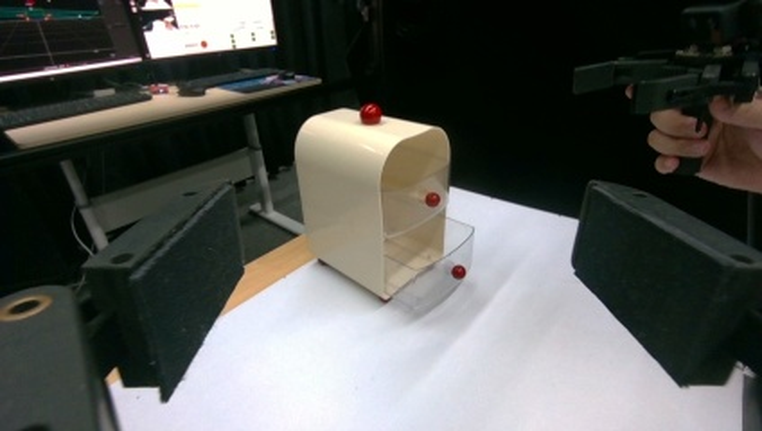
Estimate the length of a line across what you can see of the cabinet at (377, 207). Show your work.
True span ≈ 20.7 cm
Edges: (305, 228), (448, 188)
Span in the image = √((448 − 305)² + (228 − 188)²) = 148 px
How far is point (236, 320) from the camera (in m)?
0.48
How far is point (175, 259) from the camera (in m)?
0.07
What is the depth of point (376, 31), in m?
1.46
